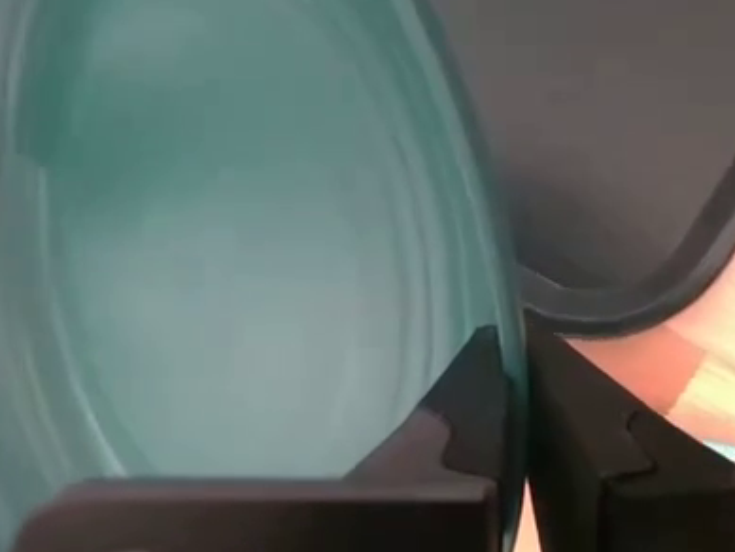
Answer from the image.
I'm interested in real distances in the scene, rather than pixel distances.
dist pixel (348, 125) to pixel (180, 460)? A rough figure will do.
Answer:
Roughly 5 inches
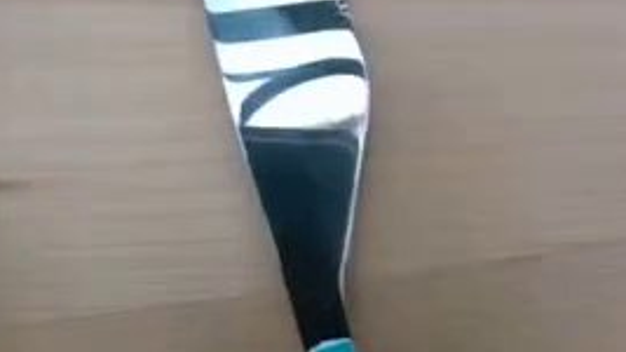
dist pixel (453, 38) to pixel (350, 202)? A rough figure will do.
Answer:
Roughly 1 inch
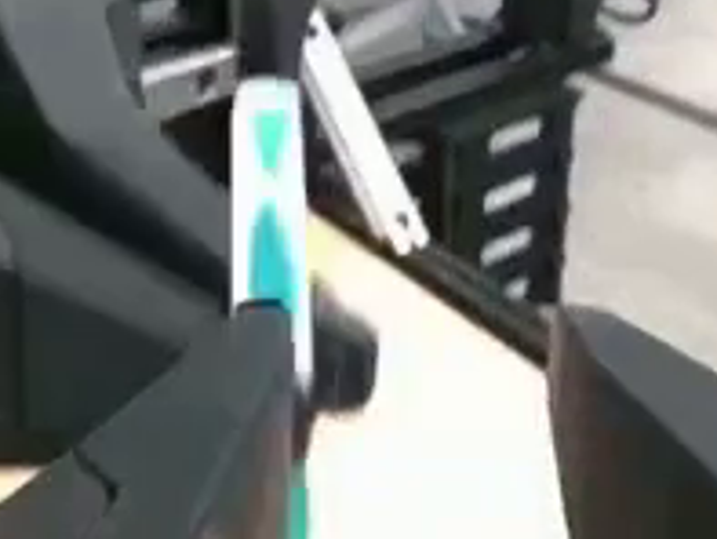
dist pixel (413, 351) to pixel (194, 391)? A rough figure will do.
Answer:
Roughly 19 inches
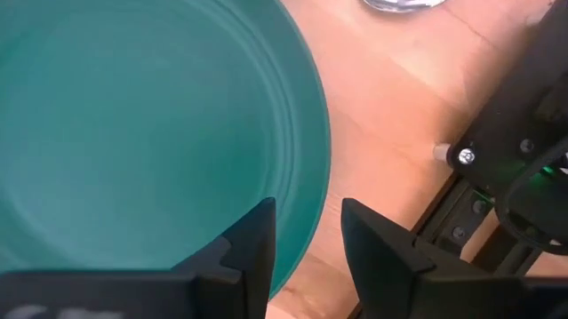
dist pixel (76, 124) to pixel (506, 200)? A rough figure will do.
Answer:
Roughly 10 inches
